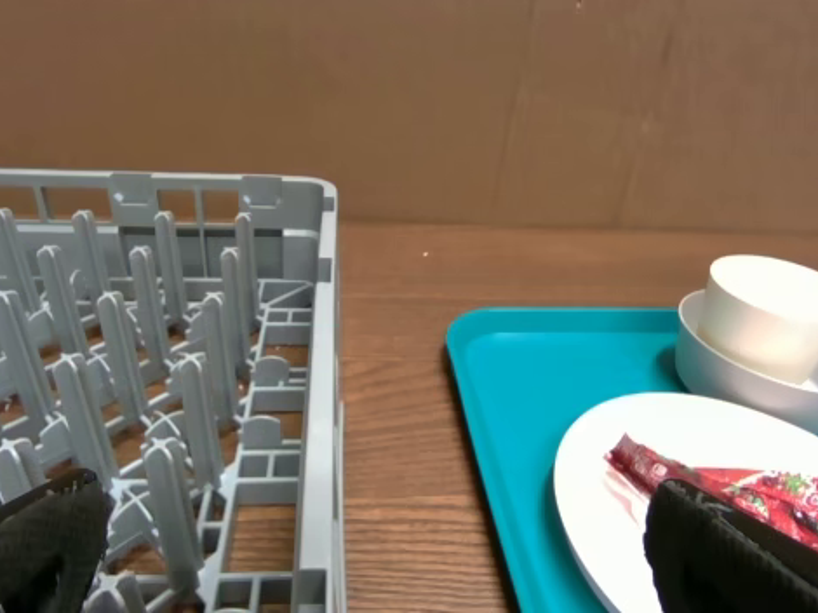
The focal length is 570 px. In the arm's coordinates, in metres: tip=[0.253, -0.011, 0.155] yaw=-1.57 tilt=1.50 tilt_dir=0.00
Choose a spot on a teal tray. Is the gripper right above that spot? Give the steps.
Teal tray: pixel (545, 361)
Spot straight below the gripper: below the picture
Gap right in the picture: about 0.129 m
Gap up in the picture: about 0.266 m
Picture right, in the arm's axes = (cos(yaw), sin(yaw)) = (cos(-1.57), sin(-1.57)) = (0.001, -1.000)
Picture up, in the arm's axes = (-sin(yaw), cos(yaw)) = (1.000, 0.001)
Move = gap right * picture right + gap up * picture up = 0.129 * (0.001, -1.000) + 0.266 * (1.000, 0.001) = (0.266, -0.129) m
New position = tip + move = (0.253, -0.011) + (0.266, -0.129) = (0.519, -0.140) m
Length of the move = sqrt(0.266^2 + (-0.129)^2) = 0.296 m
Lined up (within 0.02 m)? 0.296 >= 0.02, so no
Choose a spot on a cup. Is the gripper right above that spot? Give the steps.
Cup: pixel (782, 310)
Spot straight below the gripper: below the picture
Gap right in the picture: about 0.242 m
Gap up in the picture: about 0.219 m
Picture right, in the arm's axes = (cos(yaw), sin(yaw)) = (cos(-1.57), sin(-1.57)) = (0.001, -1.000)
Picture up, in the arm's axes = (-sin(yaw), cos(yaw)) = (1.000, 0.001)
Move = gap right * picture right + gap up * picture up = 0.242 * (0.001, -1.000) + 0.219 * (1.000, 0.001) = (0.219, -0.242) m
New position = tip + move = (0.253, -0.011) + (0.219, -0.242) = (0.472, -0.253) m
Length of the move = sqrt(0.219^2 + (-0.242)^2) = 0.326 m
Lined up (within 0.02 m)? 0.326 >= 0.02, so no
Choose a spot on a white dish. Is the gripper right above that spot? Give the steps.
White dish: pixel (704, 431)
Spot straight below the gripper: below the picture
Gap right in the picture: about 0.198 m
Gap up in the picture: about 0.181 m
Picture right, in the arm's axes = (cos(yaw), sin(yaw)) = (cos(-1.57), sin(-1.57)) = (0.001, -1.000)
Picture up, in the arm's axes = (-sin(yaw), cos(yaw)) = (1.000, 0.001)
Move = gap right * picture right + gap up * picture up = 0.198 * (0.001, -1.000) + 0.181 * (1.000, 0.001) = (0.181, -0.198) m
New position = tip + move = (0.253, -0.011) + (0.181, -0.198) = (0.434, -0.209) m
Length of the move = sqrt(0.181^2 + (-0.198)^2) = 0.268 m
Lined up (within 0.02 m)? 0.268 >= 0.02, so no
